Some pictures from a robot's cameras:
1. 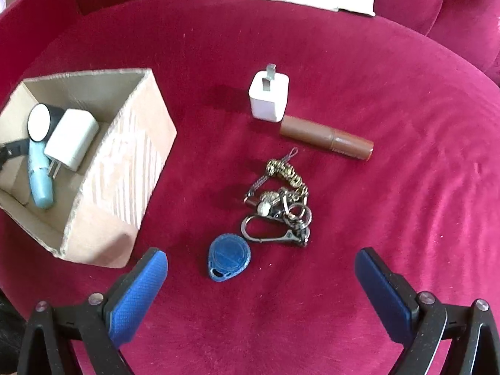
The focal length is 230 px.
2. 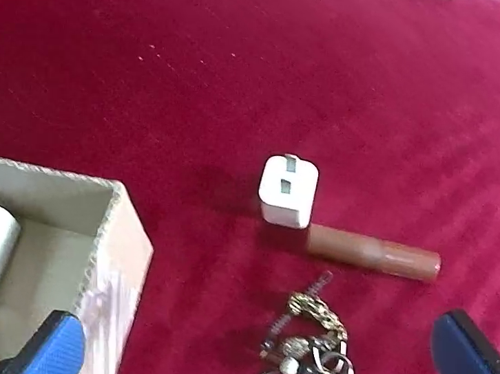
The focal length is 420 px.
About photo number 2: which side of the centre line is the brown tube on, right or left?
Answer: right
